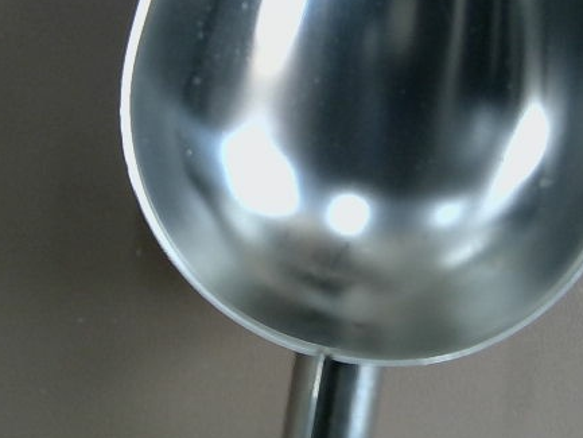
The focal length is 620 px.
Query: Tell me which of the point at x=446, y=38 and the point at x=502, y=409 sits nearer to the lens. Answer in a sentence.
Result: It looks like the point at x=446, y=38 is nearer.
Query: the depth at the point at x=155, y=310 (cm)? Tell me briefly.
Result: Looks like 16.6cm.
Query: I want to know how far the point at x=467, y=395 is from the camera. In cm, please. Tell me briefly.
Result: 17.2cm, roughly.
